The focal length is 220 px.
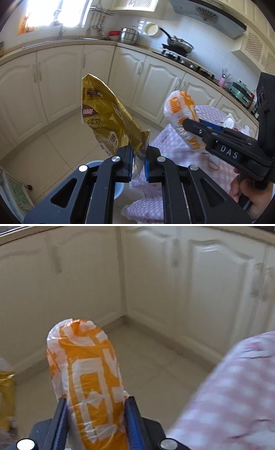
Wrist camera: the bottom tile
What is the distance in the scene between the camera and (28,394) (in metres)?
1.01

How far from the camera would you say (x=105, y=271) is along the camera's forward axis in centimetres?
119.1

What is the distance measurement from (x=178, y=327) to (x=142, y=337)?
303 millimetres

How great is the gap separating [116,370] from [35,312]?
982 mm

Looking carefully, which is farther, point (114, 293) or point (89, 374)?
point (114, 293)

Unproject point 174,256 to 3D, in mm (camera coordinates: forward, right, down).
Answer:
(973, 188, -385)

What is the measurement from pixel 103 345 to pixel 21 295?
923 mm

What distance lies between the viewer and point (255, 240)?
66.4cm

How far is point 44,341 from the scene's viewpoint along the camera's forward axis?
108.5cm

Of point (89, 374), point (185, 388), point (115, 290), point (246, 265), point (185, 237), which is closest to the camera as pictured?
point (89, 374)

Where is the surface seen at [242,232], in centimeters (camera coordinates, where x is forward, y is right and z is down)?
(67.8, 41.8, -39.3)

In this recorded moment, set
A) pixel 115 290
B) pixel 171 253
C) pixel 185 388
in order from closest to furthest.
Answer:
pixel 171 253, pixel 185 388, pixel 115 290

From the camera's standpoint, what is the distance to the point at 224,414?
0.17 m

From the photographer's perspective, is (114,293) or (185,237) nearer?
(185,237)

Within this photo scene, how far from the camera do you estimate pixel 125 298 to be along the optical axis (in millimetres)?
1394

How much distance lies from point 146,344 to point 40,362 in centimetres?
65.3

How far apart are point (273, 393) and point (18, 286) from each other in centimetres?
98.0

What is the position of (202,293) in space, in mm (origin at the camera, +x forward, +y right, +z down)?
(967, 309, -206)

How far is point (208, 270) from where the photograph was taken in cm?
88.1

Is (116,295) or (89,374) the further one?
(116,295)

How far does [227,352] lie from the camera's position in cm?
101.1

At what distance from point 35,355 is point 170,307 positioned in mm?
782

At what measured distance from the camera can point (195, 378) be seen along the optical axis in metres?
1.13
